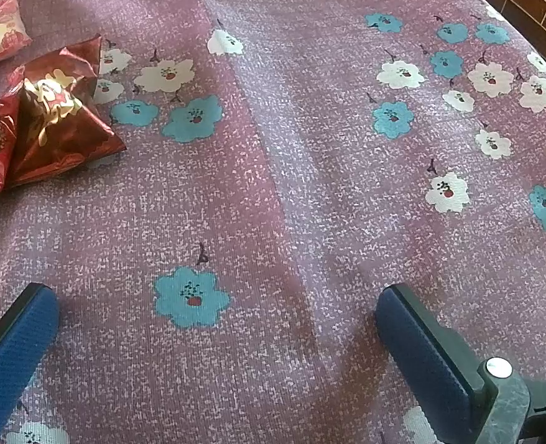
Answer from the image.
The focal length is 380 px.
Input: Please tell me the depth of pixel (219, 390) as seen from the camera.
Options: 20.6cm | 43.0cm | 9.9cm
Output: 9.9cm
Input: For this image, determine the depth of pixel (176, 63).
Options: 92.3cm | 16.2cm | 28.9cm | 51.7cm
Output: 16.2cm
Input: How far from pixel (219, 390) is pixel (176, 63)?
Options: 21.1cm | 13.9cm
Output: 13.9cm
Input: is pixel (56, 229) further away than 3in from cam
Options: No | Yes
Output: Yes
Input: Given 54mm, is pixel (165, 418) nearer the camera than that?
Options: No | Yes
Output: No
